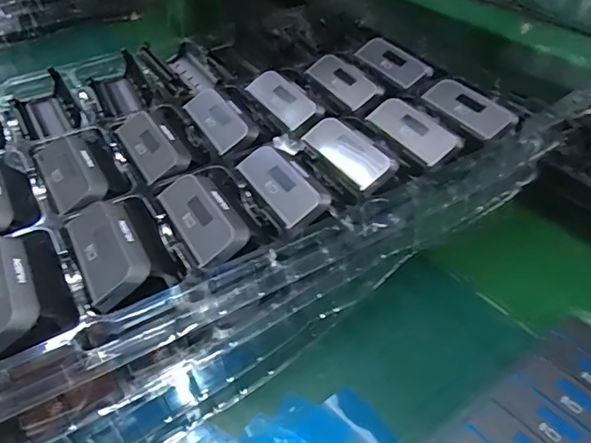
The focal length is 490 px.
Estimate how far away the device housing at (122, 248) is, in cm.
28.0
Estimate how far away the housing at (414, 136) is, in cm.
36.8
